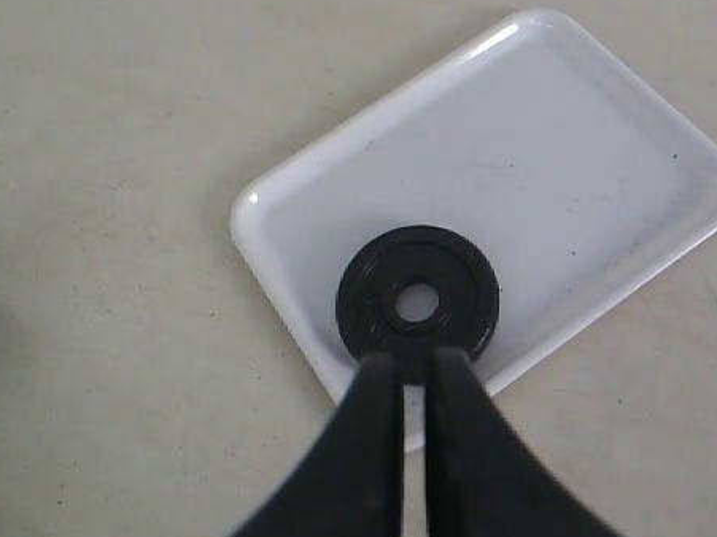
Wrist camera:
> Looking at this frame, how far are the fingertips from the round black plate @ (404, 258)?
The Euclidean distance from the gripper fingertips to the round black plate @ (404, 258) is 0.343 m.
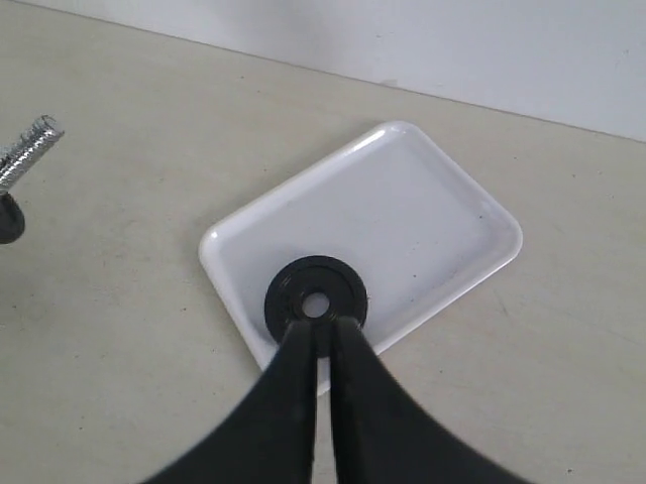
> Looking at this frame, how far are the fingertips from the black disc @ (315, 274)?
The Euclidean distance from the gripper fingertips to the black disc @ (315, 274) is 0.345 m.
